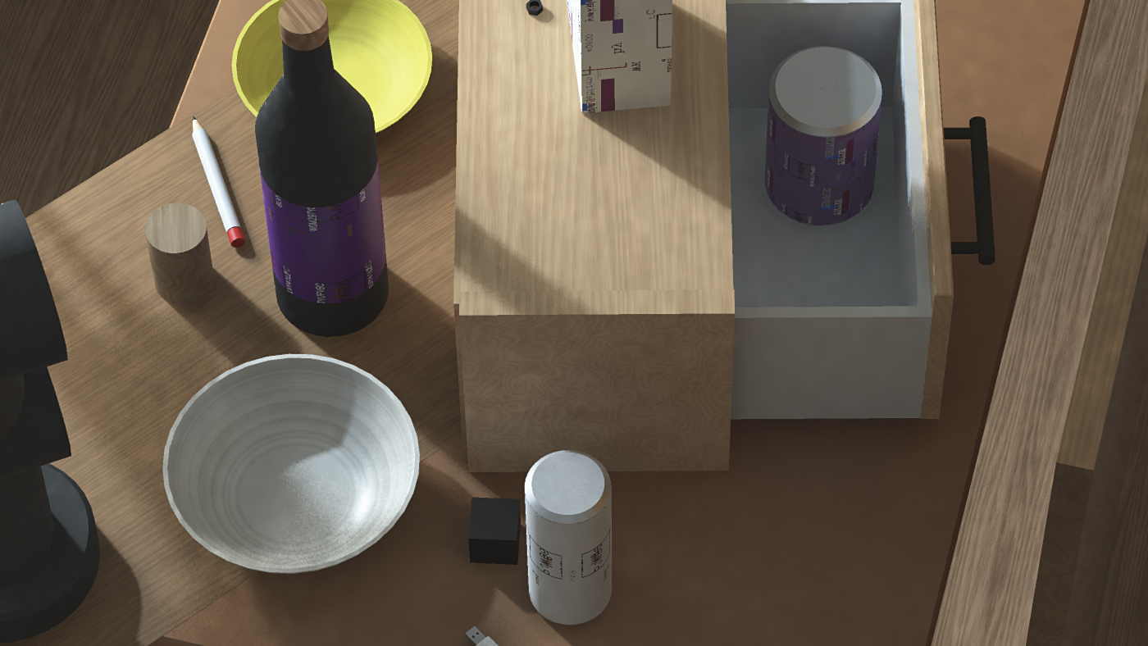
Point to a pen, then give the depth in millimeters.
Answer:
(217, 185), 2801 millimeters

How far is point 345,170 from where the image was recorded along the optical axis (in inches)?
102.18

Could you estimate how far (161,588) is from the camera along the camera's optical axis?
2.639 metres

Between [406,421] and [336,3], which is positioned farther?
[336,3]

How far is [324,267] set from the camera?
267.6cm

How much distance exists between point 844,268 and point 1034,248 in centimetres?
86.4

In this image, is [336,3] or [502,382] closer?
[502,382]

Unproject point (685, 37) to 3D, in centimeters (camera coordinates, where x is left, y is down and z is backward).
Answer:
(-7.2, -18.4, -264.8)

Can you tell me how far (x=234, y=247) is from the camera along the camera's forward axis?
9.127 ft

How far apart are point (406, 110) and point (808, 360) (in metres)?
0.364

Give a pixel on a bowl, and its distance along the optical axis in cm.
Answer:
(291, 463), 268.5 cm

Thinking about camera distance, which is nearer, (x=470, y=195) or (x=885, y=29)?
(x=470, y=195)

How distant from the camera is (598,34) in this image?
2.547 meters

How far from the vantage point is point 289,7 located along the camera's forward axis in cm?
251.7

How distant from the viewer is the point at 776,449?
2.692 metres

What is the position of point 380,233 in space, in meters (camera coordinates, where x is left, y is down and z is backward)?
(0.127, -0.059, -2.691)

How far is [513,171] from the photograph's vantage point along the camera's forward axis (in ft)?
8.498

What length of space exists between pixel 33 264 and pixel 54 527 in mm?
410

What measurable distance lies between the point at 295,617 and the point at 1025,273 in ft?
3.683
